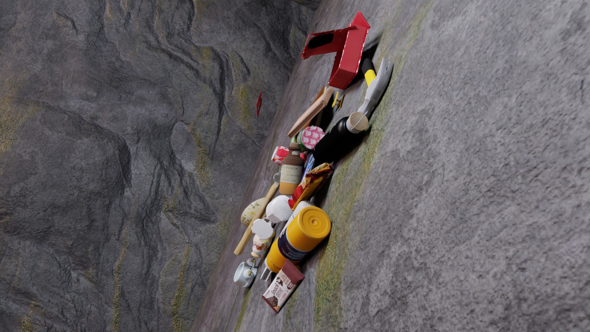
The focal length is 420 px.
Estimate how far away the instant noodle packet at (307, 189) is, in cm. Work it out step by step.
Edge pixels: (329, 163), (289, 205)
Real span across the view ~ 14.5 cm
Span in the image = sqrt((329 - 289)**2 + (205 - 163)**2) = 58 px
Depth = focal length * real span / span in the image = 420 * 14.5 / 58 = 105.0 cm
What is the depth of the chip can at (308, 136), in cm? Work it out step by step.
Edge pixels: (319, 127), (301, 149)
Real span across the view ~ 9.0 cm
Span in the image = sqrt((319 - 301)**2 + (149 - 127)**2) = 28 px
Depth = focal length * real span / span in the image = 420 * 9.0 / 28 = 135.0 cm
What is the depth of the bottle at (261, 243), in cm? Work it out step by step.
Edge pixels: (273, 228), (260, 257)
Real span across the view ~ 10.5 cm
Span in the image = sqrt((273 - 260)**2 + (257 - 228)**2) = 32 px
Depth = focal length * real span / span in the image = 420 * 10.5 / 32 = 137.8 cm
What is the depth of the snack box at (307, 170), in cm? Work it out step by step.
Edge pixels: (311, 153), (309, 197)
Real span across the view ~ 12.6 cm
Span in the image = sqrt((311 - 309)**2 + (197 - 153)**2) = 44 px
Depth = focal length * real span / span in the image = 420 * 12.6 / 44 = 120.3 cm
